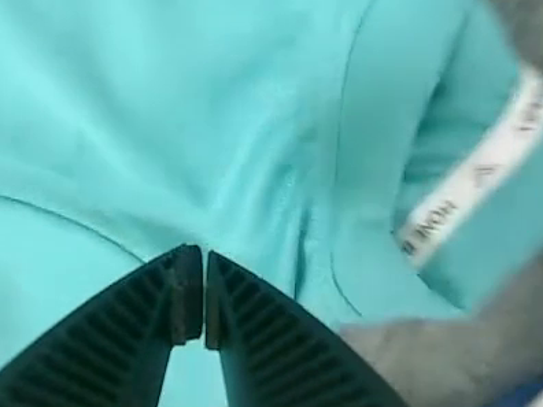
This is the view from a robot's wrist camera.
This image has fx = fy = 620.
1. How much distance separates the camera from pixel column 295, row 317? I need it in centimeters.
Approximately 10.9 centimeters.
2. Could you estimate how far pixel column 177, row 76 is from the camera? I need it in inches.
Approximately 5.8 inches.
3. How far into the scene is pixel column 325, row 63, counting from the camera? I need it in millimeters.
Approximately 143 millimeters.
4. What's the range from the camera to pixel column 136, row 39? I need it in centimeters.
Approximately 14.3 centimeters.
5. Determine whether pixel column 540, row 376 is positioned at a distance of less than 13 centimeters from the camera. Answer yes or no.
No.
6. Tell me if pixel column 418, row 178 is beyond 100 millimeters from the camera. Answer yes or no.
Yes.
